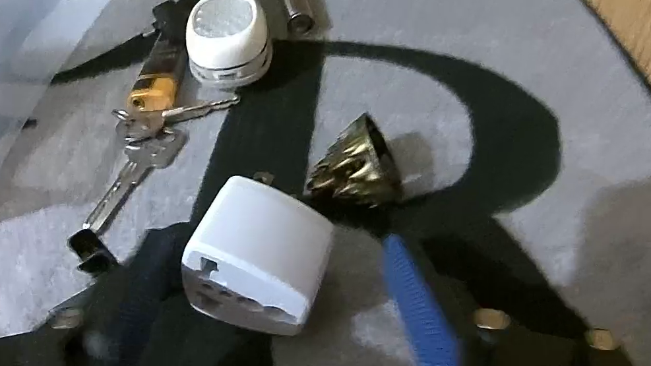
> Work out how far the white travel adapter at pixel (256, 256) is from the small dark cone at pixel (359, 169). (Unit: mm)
Roughly 50 mm
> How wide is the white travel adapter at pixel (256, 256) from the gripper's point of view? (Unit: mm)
Roughly 37 mm
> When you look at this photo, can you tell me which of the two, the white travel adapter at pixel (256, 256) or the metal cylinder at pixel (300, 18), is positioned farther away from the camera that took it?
The metal cylinder
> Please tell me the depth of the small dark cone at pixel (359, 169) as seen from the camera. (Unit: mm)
Roughly 135 mm
